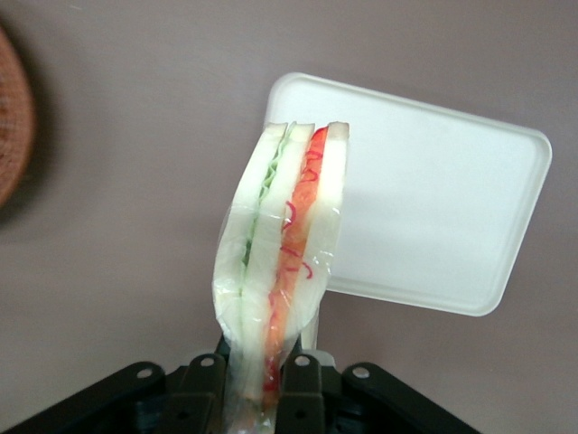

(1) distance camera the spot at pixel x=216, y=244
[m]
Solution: 0.469
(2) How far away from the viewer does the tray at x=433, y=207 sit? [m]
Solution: 0.471
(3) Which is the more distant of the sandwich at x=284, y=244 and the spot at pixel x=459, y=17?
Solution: spot at pixel x=459, y=17
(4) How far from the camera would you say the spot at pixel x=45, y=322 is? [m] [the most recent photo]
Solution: 0.480
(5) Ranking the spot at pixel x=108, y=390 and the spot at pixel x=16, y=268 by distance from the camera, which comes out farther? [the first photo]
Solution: spot at pixel x=16, y=268
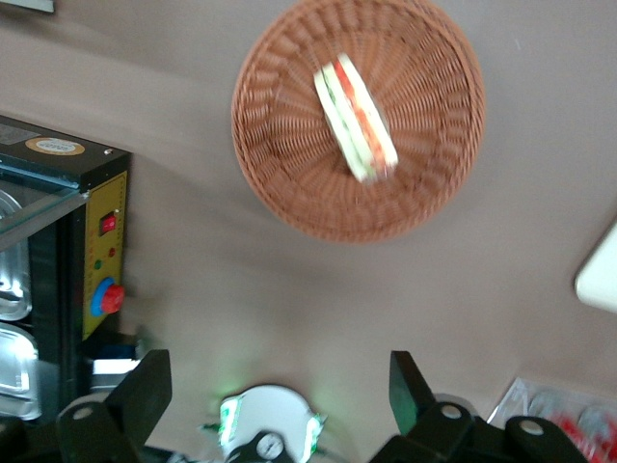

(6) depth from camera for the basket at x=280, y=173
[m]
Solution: 0.504
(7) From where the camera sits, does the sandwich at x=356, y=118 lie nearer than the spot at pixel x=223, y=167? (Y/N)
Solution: Y.
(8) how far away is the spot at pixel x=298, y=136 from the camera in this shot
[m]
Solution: 0.489
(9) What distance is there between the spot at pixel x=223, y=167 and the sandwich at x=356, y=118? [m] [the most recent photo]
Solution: 0.213
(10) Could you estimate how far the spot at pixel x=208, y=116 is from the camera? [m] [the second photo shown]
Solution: 0.492
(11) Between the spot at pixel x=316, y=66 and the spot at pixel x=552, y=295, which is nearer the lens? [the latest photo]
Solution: spot at pixel x=316, y=66
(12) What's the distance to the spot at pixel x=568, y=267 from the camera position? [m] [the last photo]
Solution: 0.559
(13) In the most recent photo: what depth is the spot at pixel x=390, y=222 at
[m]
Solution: 0.497
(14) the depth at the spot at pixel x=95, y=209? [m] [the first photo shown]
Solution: 0.450
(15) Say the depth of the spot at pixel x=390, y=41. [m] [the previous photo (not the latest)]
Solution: 0.424
